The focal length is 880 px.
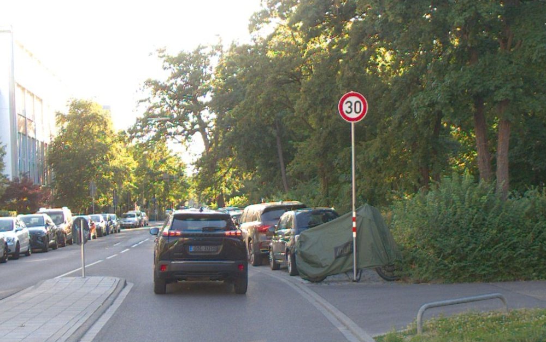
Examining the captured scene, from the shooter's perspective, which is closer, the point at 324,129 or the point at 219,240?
the point at 219,240

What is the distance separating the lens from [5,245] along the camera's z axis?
30554 mm

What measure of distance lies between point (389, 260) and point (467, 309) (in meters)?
6.59

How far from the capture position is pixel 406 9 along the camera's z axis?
17.0 m

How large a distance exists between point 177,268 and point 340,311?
3330mm

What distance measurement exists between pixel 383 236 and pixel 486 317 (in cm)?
732

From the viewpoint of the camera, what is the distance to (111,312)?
13.7 m

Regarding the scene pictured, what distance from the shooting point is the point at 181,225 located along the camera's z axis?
52.2 ft

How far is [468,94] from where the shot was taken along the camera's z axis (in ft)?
62.3

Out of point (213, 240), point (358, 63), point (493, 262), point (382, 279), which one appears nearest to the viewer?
point (213, 240)

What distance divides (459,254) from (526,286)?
5.99 feet

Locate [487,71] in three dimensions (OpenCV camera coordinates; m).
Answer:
(4.41, -1.94, 18.42)

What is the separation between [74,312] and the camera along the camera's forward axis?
13434mm

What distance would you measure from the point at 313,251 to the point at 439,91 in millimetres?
4093

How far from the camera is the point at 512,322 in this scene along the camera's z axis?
10884 millimetres

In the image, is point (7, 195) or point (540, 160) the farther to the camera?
point (7, 195)

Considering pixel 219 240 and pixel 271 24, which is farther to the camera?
pixel 271 24

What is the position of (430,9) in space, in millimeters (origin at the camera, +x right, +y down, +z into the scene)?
(3019, -2948, 17224)

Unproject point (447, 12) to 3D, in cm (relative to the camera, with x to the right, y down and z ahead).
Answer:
(343, -297, 1770)

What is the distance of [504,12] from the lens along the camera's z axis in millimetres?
17110

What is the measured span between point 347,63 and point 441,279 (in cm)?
923

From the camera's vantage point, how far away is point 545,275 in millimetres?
17348

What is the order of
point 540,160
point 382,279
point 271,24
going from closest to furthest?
point 382,279, point 271,24, point 540,160
